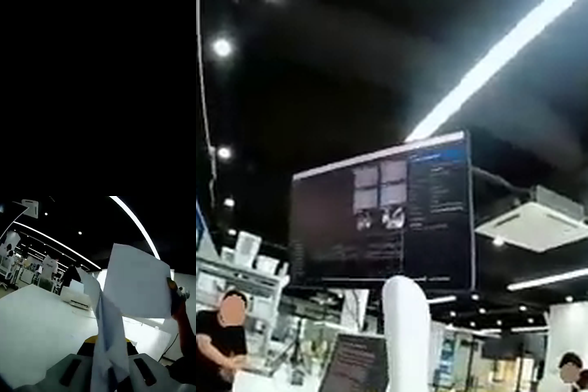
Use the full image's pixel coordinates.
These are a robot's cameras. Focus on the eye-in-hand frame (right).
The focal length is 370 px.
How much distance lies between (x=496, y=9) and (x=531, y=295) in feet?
15.39

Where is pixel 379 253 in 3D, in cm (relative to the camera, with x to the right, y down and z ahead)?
(-3.0, 14.1, 89.7)

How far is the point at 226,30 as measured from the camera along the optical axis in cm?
241.8

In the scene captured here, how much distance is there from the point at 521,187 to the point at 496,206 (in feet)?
1.02

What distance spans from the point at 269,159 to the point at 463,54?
246.0cm

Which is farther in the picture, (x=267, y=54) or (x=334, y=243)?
(x=267, y=54)

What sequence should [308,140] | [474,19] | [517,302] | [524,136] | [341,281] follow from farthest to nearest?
[517,302]
[308,140]
[524,136]
[474,19]
[341,281]

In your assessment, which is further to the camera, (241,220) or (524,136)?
(241,220)

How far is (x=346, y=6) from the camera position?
7.109 feet

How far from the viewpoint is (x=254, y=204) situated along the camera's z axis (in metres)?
4.96

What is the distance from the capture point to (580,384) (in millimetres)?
2672

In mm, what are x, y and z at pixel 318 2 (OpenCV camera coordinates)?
(-486, -1288, 2163)

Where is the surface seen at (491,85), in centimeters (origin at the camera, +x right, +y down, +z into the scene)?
(70.9, -81.0, 252.8)

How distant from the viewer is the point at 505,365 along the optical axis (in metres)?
4.42

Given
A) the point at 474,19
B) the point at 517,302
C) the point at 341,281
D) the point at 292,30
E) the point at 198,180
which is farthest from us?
the point at 517,302

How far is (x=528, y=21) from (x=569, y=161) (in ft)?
5.89

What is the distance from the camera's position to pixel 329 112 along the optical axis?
312.9cm

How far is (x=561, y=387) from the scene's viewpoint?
2.85 m

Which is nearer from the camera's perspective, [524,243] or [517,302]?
[524,243]

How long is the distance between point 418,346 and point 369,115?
3.06 m

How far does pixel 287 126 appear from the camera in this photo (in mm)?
3375

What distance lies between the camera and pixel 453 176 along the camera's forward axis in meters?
0.82

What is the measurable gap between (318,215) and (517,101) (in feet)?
6.73
